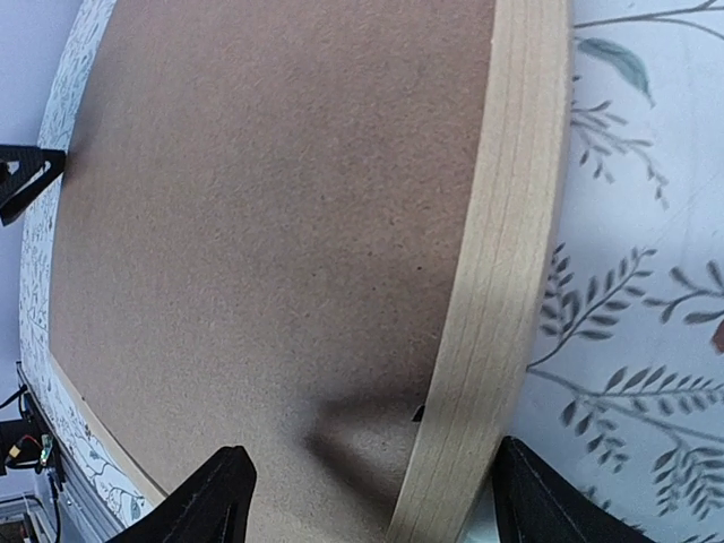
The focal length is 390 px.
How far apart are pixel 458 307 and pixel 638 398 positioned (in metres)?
0.055

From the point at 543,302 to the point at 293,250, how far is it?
7.9 cm

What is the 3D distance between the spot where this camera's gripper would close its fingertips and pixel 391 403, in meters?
0.020

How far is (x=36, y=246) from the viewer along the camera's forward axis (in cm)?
38.1

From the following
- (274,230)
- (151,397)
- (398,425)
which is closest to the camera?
(398,425)

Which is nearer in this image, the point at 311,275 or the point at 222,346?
the point at 311,275

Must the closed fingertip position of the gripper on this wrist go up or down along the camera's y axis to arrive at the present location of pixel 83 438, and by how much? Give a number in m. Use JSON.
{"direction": "down", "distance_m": 0.105}

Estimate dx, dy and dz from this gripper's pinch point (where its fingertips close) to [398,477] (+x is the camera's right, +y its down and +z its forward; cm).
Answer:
(0.9, 1.0, 1.1)

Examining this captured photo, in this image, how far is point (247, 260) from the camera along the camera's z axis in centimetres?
13.6

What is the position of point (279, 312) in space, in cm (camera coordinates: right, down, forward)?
(-2.9, 1.5, 12.8)

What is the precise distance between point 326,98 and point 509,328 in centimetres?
9.3

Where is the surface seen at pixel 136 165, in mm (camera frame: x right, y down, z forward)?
(-128, -59, 186)

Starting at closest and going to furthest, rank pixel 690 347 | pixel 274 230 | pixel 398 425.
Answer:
pixel 690 347
pixel 398 425
pixel 274 230

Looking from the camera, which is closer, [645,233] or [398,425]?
[645,233]

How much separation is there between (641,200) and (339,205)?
8.7cm

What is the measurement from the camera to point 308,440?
121 mm

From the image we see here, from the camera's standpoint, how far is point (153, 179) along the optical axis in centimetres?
17.4

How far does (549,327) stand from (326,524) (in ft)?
0.331

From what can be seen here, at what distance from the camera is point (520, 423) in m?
0.093

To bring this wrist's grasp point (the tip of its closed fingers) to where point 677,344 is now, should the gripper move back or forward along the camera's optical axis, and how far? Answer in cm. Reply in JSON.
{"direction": "back", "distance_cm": 2.0}

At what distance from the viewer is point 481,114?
0.095 m

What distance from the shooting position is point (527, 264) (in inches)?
3.34

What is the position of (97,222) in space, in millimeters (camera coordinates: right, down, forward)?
(-177, -31, 213)

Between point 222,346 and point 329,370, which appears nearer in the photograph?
point 329,370

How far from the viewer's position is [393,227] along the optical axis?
0.356ft

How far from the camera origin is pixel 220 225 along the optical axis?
145 mm

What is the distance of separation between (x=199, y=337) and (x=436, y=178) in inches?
4.49
